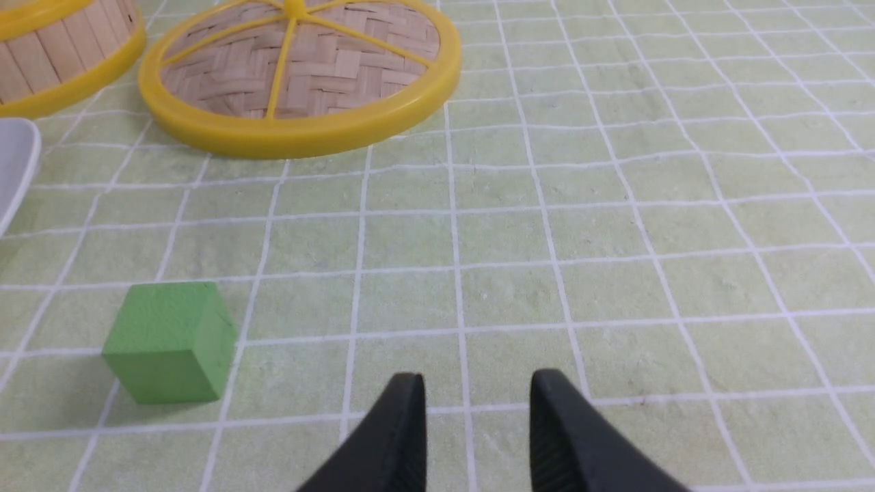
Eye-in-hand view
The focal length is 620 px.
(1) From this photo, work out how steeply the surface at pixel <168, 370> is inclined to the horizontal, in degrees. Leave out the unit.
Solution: 89
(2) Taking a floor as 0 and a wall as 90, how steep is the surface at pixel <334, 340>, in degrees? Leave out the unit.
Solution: 0
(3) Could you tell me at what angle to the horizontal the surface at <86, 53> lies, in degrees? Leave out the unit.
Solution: 86
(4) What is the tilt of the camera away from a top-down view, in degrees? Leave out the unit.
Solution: 47
